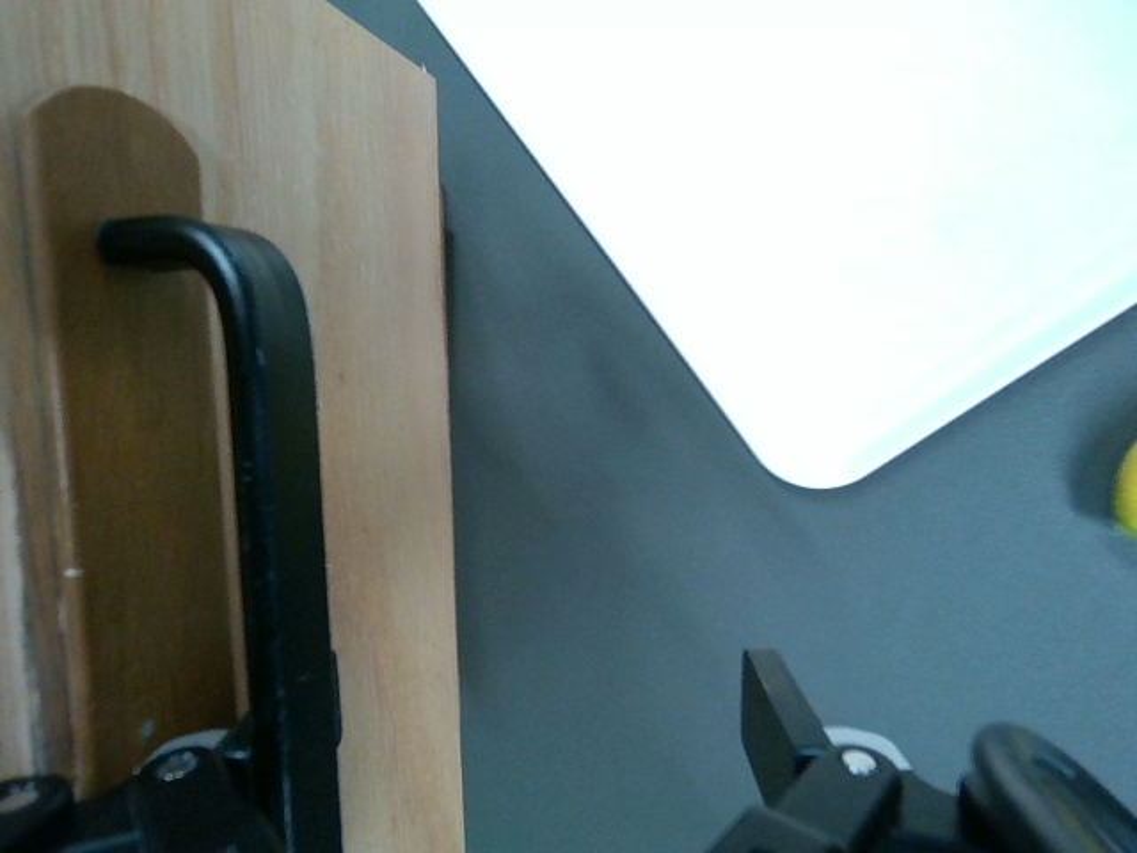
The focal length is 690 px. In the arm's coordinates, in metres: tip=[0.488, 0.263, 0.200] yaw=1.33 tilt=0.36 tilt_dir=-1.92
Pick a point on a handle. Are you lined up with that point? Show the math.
Handle: pixel (294, 697)
Spot straight below the gripper: (707, 491)
Offset right in the picture ≈ -0.016 m
Offset up in the picture ≈ 0.016 m, after correcting for the viewing angle (in raw pixels, the point is below the landing spot)
Picture right, in the arm's axes = (cos(yaw), sin(yaw)) = (cos(1.33), sin(1.33)) = (0.238, 0.971)
Picture up, in the arm's axes = (-sin(yaw), cos(yaw)) = (-0.971, 0.238)
Move = offset right × picture right + offset up × picture up = -0.016 × (0.238, 0.971) + 0.016 × (-0.971, 0.238) = (-0.019, -0.012) m
New position = tip + move = (0.488, 0.263) + (-0.019, -0.012) = (0.469, 0.251) m
Length of the move = √((-0.019)² + (-0.012)²) = 0.022 m
Lined up (within 0.02 m)? 0.022 ≥ 0.02, so no
